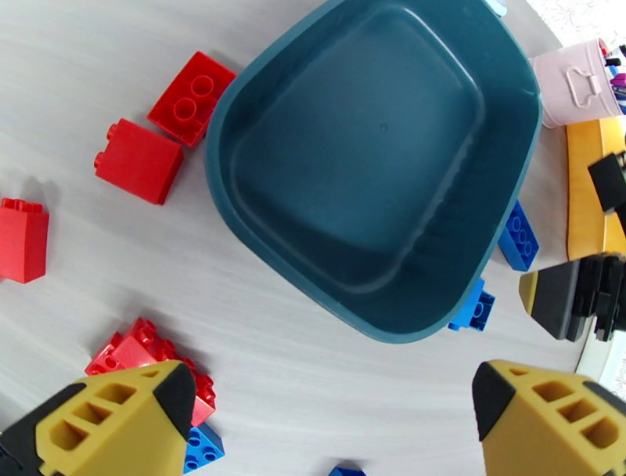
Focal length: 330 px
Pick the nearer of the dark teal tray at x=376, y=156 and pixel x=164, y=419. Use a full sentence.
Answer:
In this photo, of the dark teal tray at x=376, y=156 and pixel x=164, y=419, the one closer to the camera is pixel x=164, y=419.
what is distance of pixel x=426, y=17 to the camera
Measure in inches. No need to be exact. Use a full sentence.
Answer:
Looking through the camera, pixel x=426, y=17 is about 9in away.
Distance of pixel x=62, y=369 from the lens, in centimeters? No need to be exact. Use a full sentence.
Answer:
The camera is separated from pixel x=62, y=369 by 14cm.
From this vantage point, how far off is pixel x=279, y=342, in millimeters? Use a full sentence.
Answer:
The depth of pixel x=279, y=342 is 200mm.
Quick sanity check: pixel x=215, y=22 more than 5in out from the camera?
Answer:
yes
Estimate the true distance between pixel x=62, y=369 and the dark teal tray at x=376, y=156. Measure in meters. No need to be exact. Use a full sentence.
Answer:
The direct distance between pixel x=62, y=369 and the dark teal tray at x=376, y=156 works out to 0.26m.
